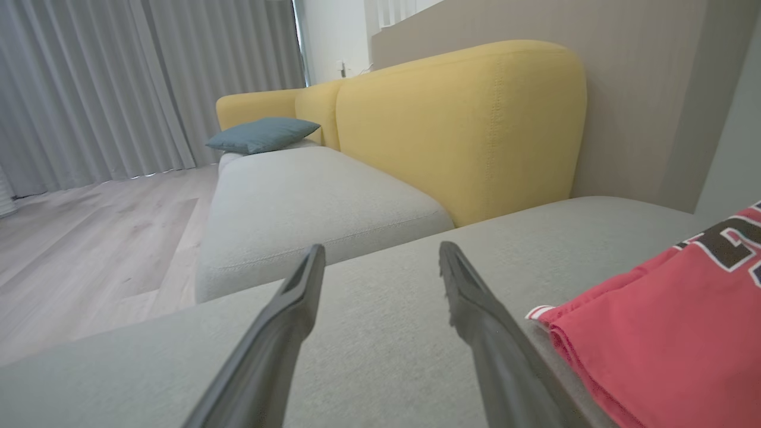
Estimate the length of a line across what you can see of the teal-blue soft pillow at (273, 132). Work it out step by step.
Real span ≈ 64.7 cm
Endpoints: (206, 144), (319, 125)
Span in the image = √((319 − 206)² + (144 − 125)²) = 115 px
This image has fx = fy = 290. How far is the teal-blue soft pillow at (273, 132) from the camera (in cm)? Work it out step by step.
Distance from the camera = focal length × real span / span in the image = 290 × 64.7 / 115 = 163.2 cm
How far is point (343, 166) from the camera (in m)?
1.010
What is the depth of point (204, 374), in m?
0.252
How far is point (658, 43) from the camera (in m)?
0.530
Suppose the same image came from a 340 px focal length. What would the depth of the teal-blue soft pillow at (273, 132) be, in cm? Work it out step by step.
Distance from the camera = focal length × real span / span in the image = 340 × 64.7 / 115 = 191.3 cm
